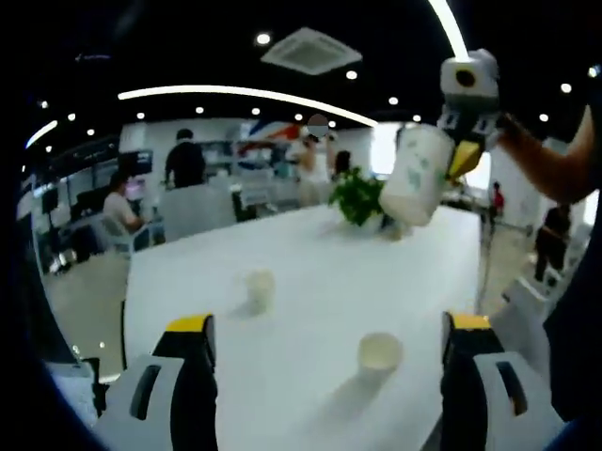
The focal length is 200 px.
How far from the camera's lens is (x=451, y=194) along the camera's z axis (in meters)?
3.094

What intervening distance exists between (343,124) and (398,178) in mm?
7278

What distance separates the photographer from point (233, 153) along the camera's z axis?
4.661 meters

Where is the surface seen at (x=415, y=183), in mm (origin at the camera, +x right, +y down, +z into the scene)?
(79, -40, 152)

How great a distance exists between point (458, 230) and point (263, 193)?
8.655ft

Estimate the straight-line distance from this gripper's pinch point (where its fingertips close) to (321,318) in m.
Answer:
0.353

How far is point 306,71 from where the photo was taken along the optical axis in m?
2.174

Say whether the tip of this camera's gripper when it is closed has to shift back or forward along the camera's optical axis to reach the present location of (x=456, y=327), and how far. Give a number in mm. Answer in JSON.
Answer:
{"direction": "back", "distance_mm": 45}

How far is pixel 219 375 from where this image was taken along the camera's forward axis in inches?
10.40

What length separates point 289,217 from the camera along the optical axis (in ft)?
4.193

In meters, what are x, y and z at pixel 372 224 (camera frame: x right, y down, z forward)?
(0.253, -0.034, 0.952)

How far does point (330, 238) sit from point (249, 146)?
16.681ft

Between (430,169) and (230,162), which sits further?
(230,162)

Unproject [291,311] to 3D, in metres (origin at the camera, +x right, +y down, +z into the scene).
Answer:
(-0.073, 0.199, 0.464)

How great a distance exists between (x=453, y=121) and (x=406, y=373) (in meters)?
0.409

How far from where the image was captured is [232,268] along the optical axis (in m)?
0.648

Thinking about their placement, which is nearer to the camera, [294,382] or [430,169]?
[430,169]

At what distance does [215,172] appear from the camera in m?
4.423

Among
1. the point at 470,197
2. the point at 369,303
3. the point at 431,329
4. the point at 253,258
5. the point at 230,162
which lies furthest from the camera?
the point at 230,162

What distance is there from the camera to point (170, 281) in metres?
0.526

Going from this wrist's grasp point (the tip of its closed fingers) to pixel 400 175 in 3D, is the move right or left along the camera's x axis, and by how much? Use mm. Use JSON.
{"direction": "right", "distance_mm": 73}

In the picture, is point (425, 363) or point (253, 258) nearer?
point (425, 363)

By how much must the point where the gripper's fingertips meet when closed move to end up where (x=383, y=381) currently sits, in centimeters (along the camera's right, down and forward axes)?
(10.2, 18.8, 11.7)

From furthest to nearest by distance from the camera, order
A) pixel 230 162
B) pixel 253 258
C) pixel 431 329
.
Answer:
pixel 230 162
pixel 253 258
pixel 431 329

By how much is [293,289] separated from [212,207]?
2.646 ft

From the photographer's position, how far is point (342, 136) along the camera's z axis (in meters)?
6.531

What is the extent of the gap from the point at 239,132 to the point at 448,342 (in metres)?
5.813
